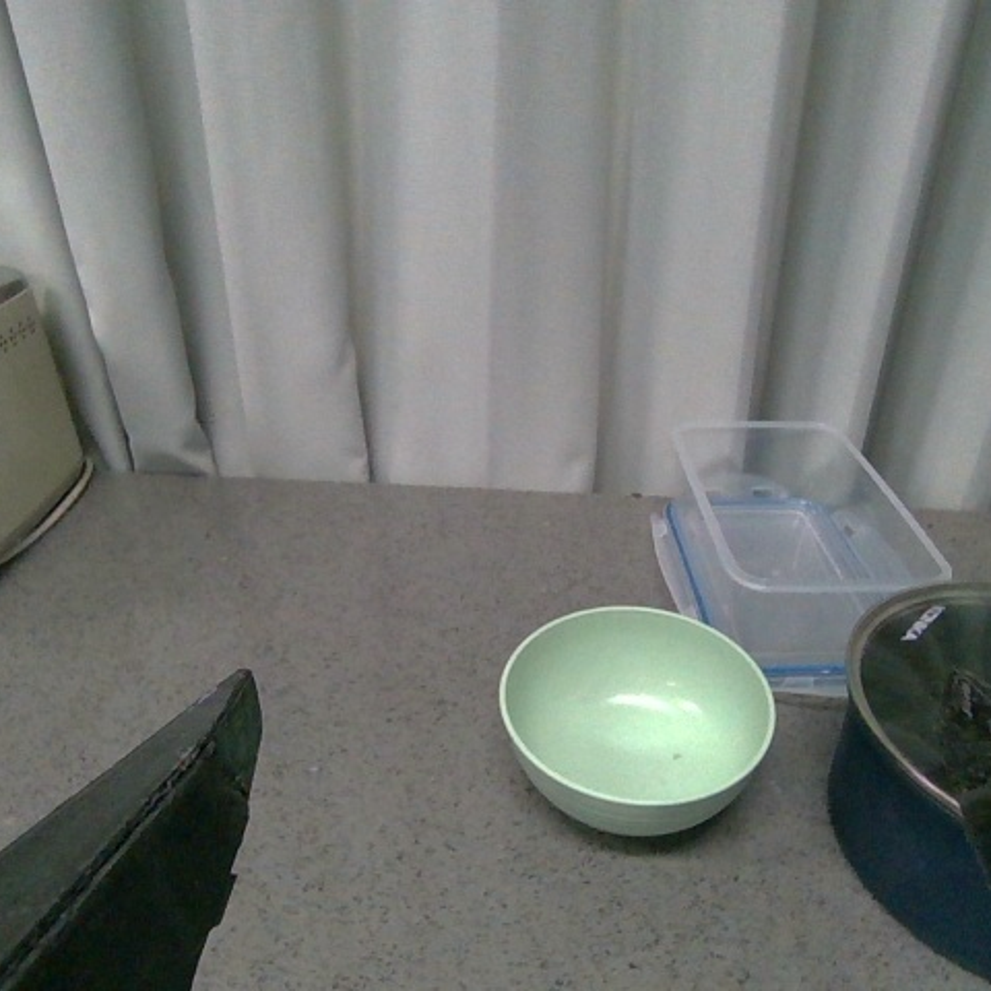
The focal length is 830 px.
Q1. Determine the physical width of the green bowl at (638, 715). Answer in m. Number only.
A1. 0.131

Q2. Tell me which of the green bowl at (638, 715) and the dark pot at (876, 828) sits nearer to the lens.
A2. dark pot

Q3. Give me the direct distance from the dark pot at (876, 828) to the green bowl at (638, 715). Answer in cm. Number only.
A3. 13.3

